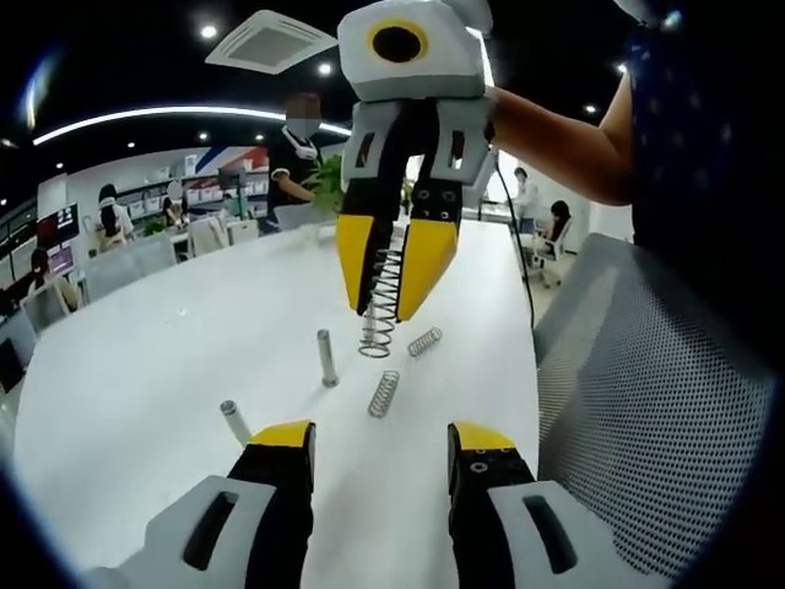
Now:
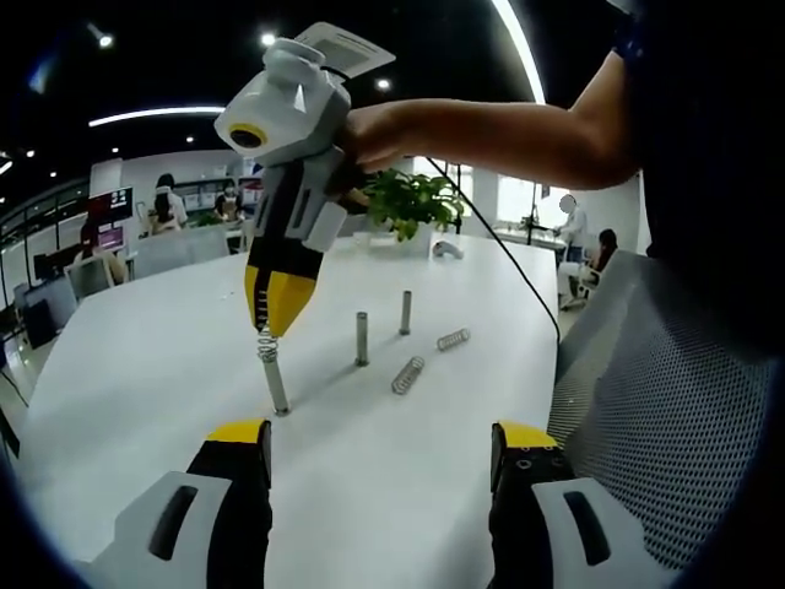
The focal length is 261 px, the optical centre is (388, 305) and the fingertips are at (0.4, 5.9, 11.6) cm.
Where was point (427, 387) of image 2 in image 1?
[406, 403]
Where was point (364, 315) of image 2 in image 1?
[326, 334]
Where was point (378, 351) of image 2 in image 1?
[346, 366]
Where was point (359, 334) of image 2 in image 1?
[323, 353]
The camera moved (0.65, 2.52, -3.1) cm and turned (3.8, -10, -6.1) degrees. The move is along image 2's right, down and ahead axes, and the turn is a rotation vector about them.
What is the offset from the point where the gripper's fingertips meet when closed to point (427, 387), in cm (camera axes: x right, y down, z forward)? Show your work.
Match in image 1: (406, 403)
Lens distortion: small
Without the rotation = (406, 403) rotated by (-3.8, 10, 6.1) degrees = (442, 430)
Shift in y = 430 − 387 = 43 px
Pixels from centre = 430 − 305 = 125 px
Depth = (focal length × move down − pixels from centre × move ahead) / shift = (261 × 2.52 − 125 × (-3.1)) / 43 = (657.72 − (-387.5)) / 43 = 1045.22 / 43 = 24.3 cm
Right of the camera ≈ 3.8 cm
Down from the camera ≈ 8.0 cm
From the fingertips = (right, down, depth) − fingertips = (3.8, 8.0, 24.3) − (0.4, 5.9, 11.6) = (3.4, 2.1, 12.7) cm
Between the fingers? no
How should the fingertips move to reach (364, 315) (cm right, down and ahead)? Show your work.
Match in image 1: (326, 334)
Lens distortion: small
Without the rotation = (326, 334) rotated by (-3.8, 10, 6.1) degrees = (369, 346)
Shift in y = 346 − 315 = 31 px
Pixels from centre = 346 − 305 = 41 px
Depth = (focal length × move down − pixels from centre × move ahead) / shift = (261 × 2.52 − 41 × (-3.1)) / 31 = (657.72 − (-127.1)) / 31 = 784.82 / 31 = 25.3 cm
Right of the camera = (x − centre x) × depth / focal length = (364 − 388) × 25.3 / 261 = -2.3 cm
Down from the camera = (y − centre y) × depth / focal length = (315 − 305) × 25.3 / 261 = 1.0 cm
From the fingertips = (right, down, depth) − fingertips = (-2.3, 1.0, 25.3) − (0.4, 5.9, 11.6) = (-2.7, -4.9, 13.7) cm
Between the fingers? no
